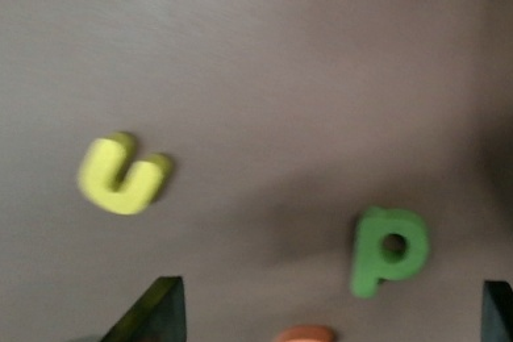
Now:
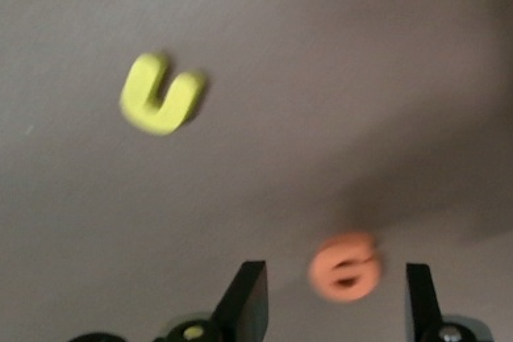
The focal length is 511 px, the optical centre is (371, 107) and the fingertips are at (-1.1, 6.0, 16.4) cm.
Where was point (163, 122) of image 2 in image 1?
[125, 204]
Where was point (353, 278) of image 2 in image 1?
out of view
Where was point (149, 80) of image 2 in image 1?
[110, 161]
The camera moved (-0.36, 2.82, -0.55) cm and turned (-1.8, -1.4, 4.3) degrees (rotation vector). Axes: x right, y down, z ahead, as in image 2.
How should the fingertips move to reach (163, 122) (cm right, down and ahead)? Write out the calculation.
In image 1: (125, 204)
Lens distortion: small
Corrected for the turn = (125, 204) rotated by (1.8, 1.4, -4.3) degrees = (149, 204)
Shift in y = 204 - 122 = 82 px
Pixels from centre = 204 - 107 = 97 px
Depth = (focal length * move down - pixels from centre * move ahead) / shift = (511 * 2.82 - 97 * (-0.55)) / 82 = (1441.02 - (-53.35)) / 82 = 1494.37 / 82 = 18.2 cm
Right of the camera = (x - centre x) * depth / focal length = (163 - 371) * 18.2 / 511 = -7.4 cm
Down from the camera = (y - centre y) * depth / focal length = (122 - 107) * 18.2 / 511 = 0.5 cm
From the fingertips = (right, down, depth) - fingertips = (-7.4, 0.5, 18.2) - (-1.1, 6.0, 16.4) = (-6.3, -5.5, 1.8) cm
Between the fingers? no
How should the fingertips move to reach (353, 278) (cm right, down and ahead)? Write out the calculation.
In image 1: out of view, so can't triangulate
Estimated depth: about 20.1 cm
Right of the camera = (x - centre x) * depth / focal length = (353 - 371) * 20.1 / 511 = -0.7 cm
Down from the camera = (y - centre y) * depth / focal length = (278 - 107) * 20.1 / 511 = 6.7 cm
From the fingertips = (right, down, depth) - fingertips = (-0.7, 6.7, 20.1) - (-1.1, 6.0, 16.4) = (0.4, 0.7, 3.7) cm
Between the fingers? no
